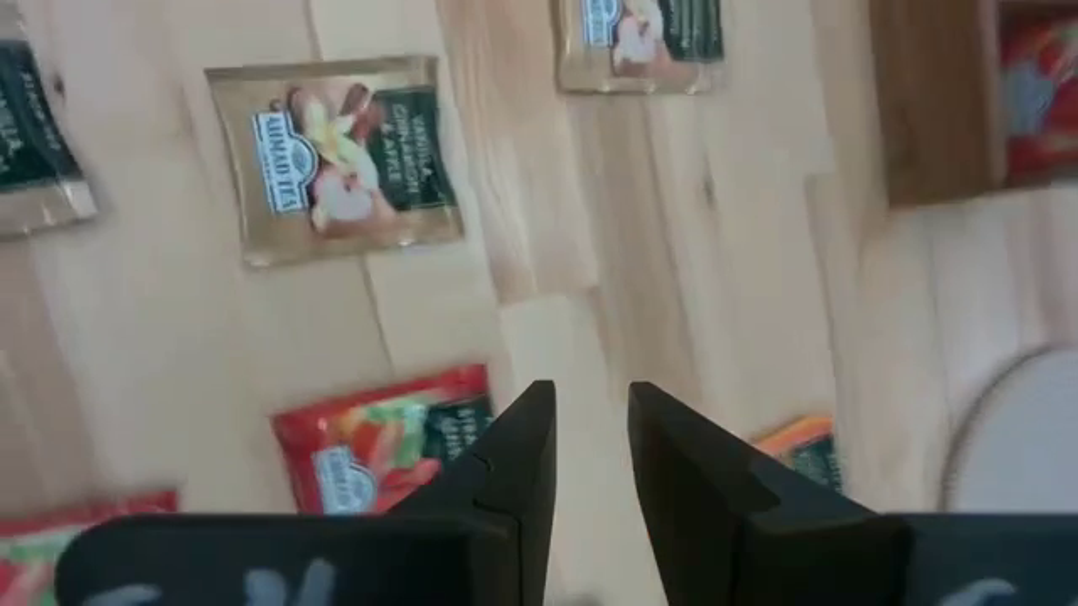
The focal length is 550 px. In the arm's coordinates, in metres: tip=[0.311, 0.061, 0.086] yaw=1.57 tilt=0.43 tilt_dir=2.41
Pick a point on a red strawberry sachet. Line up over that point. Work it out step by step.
Red strawberry sachet: pixel (373, 440)
Going straight down, the gripper lands at: (487, 341)
Gap right in the image ≈ -0.042 m
Gap up in the image ≈ -0.034 m
Image right, in the arm's axes = (cos(yaw), sin(yaw)) = (cos(1.57), sin(1.57)) = (0.001, 1.000)
Image up, in the arm's axes = (-sin(yaw), cos(yaw)) = (-1.000, 0.001)
Move = gap right × image right + gap up × image up = -0.042 × (0.001, 1.000) + (-0.034) × (-1.000, 0.001) = (0.034, -0.042) m
Goal = tip + move = (0.311, 0.061) + (0.034, -0.042) = (0.345, 0.019) m
Distance to move = √(0.034² + (-0.042)²) = 0.054 m
Lined up before the move (within 0.02 m)? 0.054 ≥ 0.02, so no
